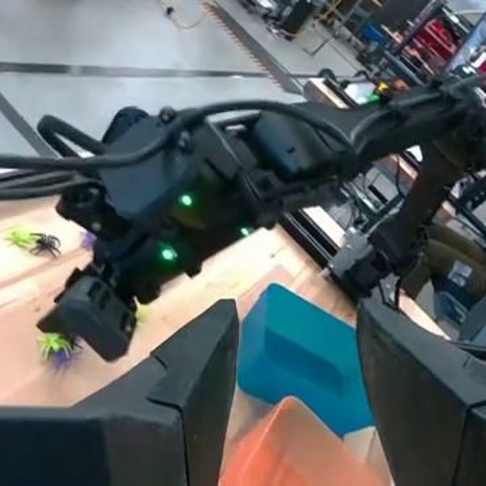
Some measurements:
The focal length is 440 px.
1. To put the orange bin at (x=290, y=452) where the black spider at (x=47, y=243) is, should it go right or left in the photo?
Left
2. Using the orange bin at (x=290, y=452) as the origin, is the black spider at (x=47, y=243) up or down along the image's vertical axis?
Up
